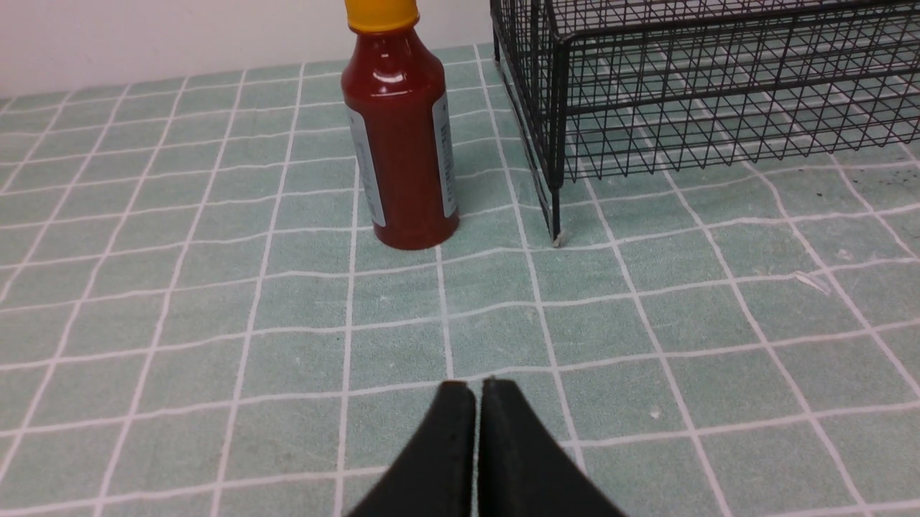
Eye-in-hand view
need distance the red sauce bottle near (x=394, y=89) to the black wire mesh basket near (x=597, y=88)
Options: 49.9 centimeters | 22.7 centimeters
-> 22.7 centimeters
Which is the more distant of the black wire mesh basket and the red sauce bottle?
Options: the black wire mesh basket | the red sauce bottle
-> the black wire mesh basket
